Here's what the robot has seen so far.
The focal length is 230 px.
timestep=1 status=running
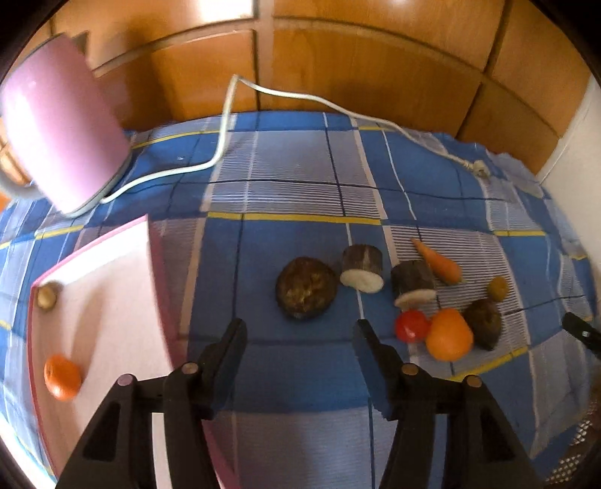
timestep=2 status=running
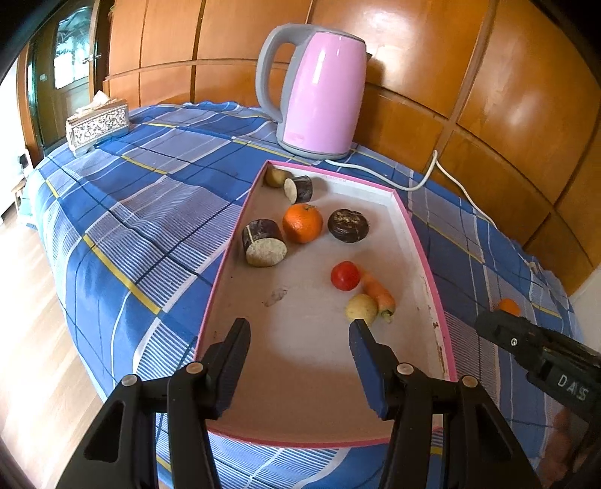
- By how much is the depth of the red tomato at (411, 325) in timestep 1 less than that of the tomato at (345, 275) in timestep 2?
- 4.2 centimetres
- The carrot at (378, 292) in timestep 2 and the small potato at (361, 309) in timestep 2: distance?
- 2.8 centimetres
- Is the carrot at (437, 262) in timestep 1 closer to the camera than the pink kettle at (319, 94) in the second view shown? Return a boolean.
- true
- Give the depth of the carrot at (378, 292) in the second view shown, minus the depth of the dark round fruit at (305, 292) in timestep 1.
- 3.8 centimetres
